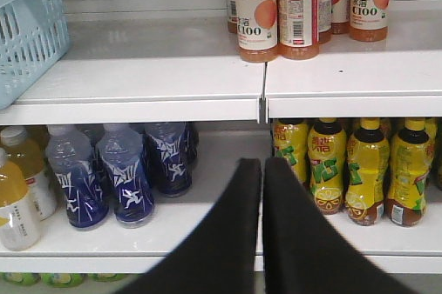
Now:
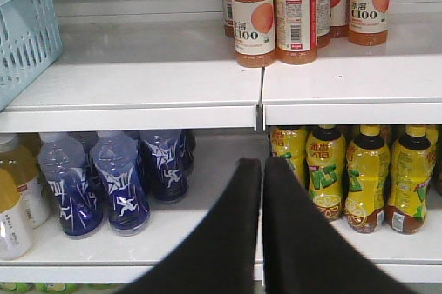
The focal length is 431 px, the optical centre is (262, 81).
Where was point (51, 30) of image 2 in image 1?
[59, 25]
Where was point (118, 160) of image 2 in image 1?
[123, 153]
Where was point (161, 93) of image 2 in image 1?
[167, 87]
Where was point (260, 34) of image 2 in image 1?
[263, 30]
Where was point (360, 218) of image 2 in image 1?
[360, 211]
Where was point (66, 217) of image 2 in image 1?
[73, 209]
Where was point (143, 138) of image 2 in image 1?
[148, 133]
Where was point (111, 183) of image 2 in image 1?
[117, 176]
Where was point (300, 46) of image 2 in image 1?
[302, 42]
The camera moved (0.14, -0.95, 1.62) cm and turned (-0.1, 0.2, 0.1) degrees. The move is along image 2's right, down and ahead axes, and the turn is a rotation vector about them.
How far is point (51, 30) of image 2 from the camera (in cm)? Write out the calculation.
In image 1: (59, 25)
Lens distortion: small
With the camera's turn undone = (59, 25) rotated by (0.1, -0.2, -0.1) degrees = (57, 24)
Parallax in x = 57 - 51 = 6 px, too small to triangulate
Depth by eye ≈ 69.7 cm
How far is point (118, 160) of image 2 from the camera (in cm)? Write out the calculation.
In image 1: (123, 153)
Lens distortion: small
With the camera's turn undone = (123, 153) rotated by (0.1, -0.2, -0.1) degrees = (122, 153)
Parallax in y = 153 - 160 = -7 px, too small to triangulate
Depth by eye ≈ 70.8 cm
